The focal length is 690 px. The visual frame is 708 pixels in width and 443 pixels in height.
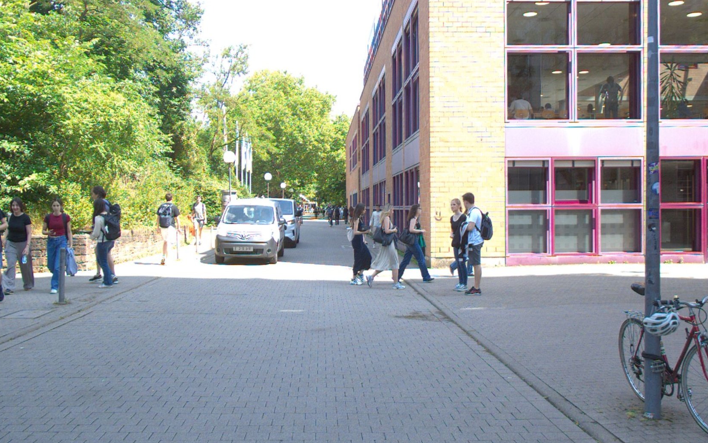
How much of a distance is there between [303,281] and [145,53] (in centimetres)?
1578

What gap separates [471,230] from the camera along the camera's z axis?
41.7 feet

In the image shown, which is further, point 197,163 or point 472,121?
point 197,163

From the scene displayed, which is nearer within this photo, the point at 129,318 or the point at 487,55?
the point at 129,318

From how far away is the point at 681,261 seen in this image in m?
18.6

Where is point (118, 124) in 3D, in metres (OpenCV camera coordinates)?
(-5.82, -2.28, 17.01)

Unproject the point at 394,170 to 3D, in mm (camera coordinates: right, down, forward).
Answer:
(1612, -1934, 27586)

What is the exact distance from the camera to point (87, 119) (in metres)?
16.2

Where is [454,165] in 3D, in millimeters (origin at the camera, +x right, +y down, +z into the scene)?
(2657, -1419, 18229)

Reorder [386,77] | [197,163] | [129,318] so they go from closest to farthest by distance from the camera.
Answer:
[129,318], [386,77], [197,163]

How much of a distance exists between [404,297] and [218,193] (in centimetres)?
3908

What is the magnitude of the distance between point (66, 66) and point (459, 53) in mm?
10055

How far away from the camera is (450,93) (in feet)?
59.7

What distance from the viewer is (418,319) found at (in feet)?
32.7

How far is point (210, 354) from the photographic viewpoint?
7306 millimetres

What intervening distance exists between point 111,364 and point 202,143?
2108 inches

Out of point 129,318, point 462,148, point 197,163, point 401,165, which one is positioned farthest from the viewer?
point 197,163

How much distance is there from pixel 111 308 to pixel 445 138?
34.0 ft

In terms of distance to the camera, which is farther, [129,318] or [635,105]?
[635,105]

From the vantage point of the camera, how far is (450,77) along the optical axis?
18.2 m

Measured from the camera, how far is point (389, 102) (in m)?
28.9

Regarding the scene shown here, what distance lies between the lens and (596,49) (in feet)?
60.2

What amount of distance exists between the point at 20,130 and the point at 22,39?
2253 millimetres
